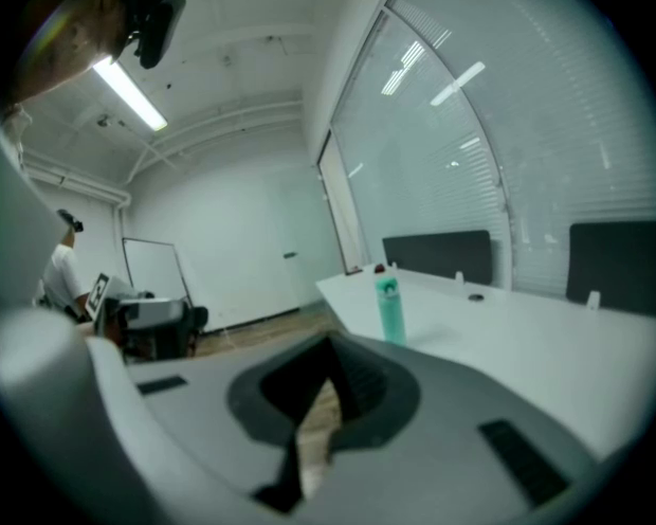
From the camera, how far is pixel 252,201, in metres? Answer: Roughly 2.482 metres
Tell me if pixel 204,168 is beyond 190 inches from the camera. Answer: No
